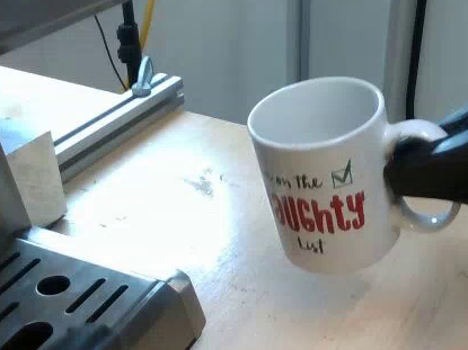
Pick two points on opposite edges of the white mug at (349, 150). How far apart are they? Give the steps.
Physical size: about 11.6 cm
Opposite edges: (328, 77), (381, 257)
Size in the image = sqrt((381 - 328)^2 + (257 - 77)^2) = 188 px
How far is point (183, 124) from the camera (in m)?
0.722
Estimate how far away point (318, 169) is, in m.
0.368
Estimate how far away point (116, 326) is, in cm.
38.3
